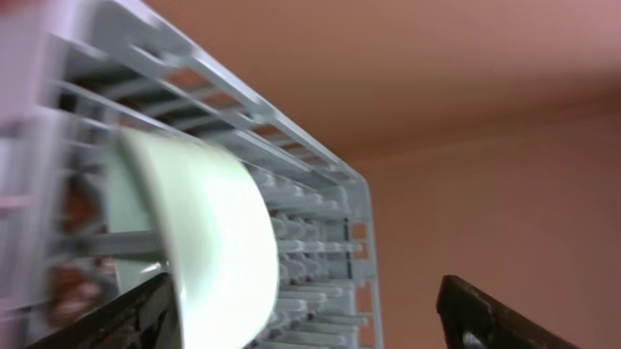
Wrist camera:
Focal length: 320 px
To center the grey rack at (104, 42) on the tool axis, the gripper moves 98 millimeters to the left and 66 millimeters up.
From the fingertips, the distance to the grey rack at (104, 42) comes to 148 millimeters.
